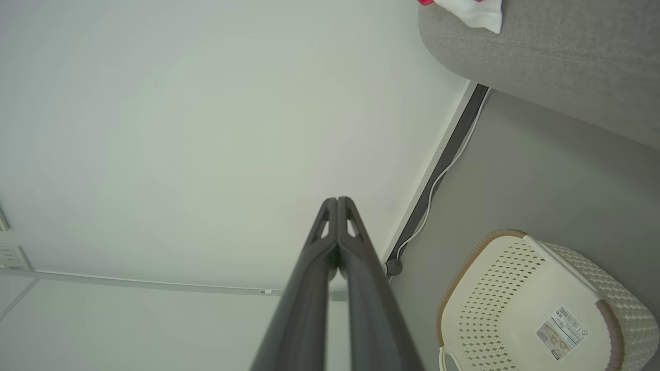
Input: Estimate depth: point column 170, row 165. Give it in cm. Just the number.
Output: 62.9
Input: please estimate depth for point column 144, row 48
Give it in cm. Just the number.
Output: 48.3
Input: Find the real distance, not the image one, between point column 170, row 165 and point column 528, row 312. Give it in cm. Just the number.
Output: 81.9
Input: Given 68 cm, is point column 135, row 28 nearer the camera than that?
Output: Yes
Input: Does the camera see point column 180, row 45 at a greater distance than point column 566, row 166?
Output: Yes
